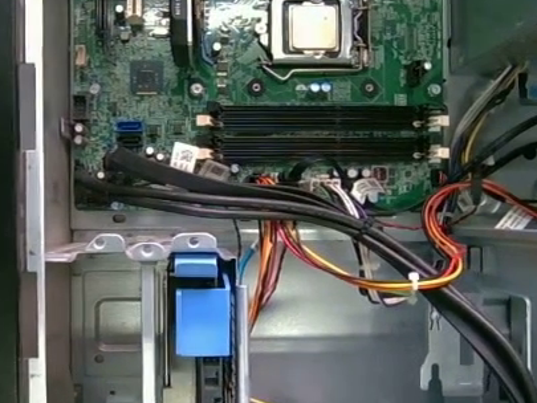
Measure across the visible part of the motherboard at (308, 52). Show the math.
Real span ≈ 24.4 cm
Opposite edges: (74, 51), (442, 53)
Span in the image = √((442 − 74)² + (53 − 51)²) = 368 px
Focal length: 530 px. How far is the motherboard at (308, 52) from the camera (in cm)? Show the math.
Distance from the camera = focal length × real span ÷ span in the image = 530 × 24.4 ÷ 368 = 35.1 cm
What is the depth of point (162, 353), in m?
0.210
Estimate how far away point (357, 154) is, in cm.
33.9
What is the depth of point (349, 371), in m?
0.363
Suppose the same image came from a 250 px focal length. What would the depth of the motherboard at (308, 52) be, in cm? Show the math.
Distance from the camera = focal length × real span ÷ span in the image = 250 × 24.4 ÷ 368 = 16.6 cm
